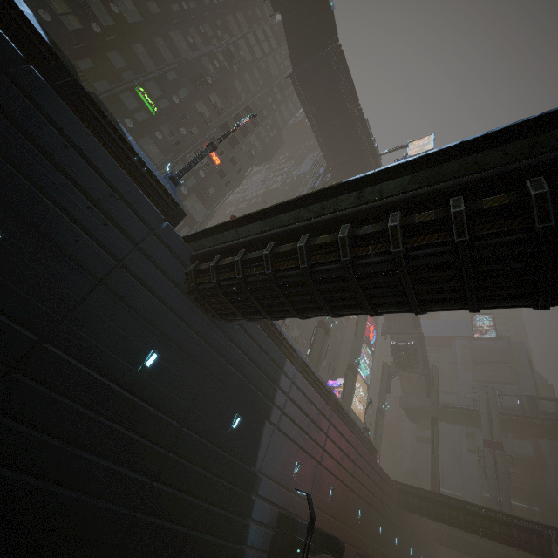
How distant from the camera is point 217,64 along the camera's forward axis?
30078 millimetres

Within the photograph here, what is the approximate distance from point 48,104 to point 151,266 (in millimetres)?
5877

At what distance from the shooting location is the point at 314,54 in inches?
1086

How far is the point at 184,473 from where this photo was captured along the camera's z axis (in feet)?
36.0

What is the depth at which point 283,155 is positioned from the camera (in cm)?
5603

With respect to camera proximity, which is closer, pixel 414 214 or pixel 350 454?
pixel 414 214

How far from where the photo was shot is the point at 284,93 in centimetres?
4138

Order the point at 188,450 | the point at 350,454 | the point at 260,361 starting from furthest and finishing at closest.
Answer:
the point at 350,454 > the point at 260,361 > the point at 188,450

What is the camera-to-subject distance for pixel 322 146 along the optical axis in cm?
3388

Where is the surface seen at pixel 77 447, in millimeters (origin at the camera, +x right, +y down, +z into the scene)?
(-6138, 5130, 8484)

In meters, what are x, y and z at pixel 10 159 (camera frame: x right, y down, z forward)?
(-7.60, -3.39, 7.89)

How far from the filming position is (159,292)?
11039 millimetres

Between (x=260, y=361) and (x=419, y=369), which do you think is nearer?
(x=260, y=361)

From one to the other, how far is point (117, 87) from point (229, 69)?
15883 millimetres

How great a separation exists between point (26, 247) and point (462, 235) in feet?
37.6

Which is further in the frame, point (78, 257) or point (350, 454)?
point (350, 454)

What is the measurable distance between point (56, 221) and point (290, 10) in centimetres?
3255

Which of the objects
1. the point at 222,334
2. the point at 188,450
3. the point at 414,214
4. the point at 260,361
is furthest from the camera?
the point at 260,361

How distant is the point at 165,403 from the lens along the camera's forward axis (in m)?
10.9

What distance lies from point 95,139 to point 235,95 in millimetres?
30332

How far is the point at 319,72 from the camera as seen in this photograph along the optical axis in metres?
28.2

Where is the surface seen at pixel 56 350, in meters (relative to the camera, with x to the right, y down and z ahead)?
(-6.57, 2.10, 8.23)

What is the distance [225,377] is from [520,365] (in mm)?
66483
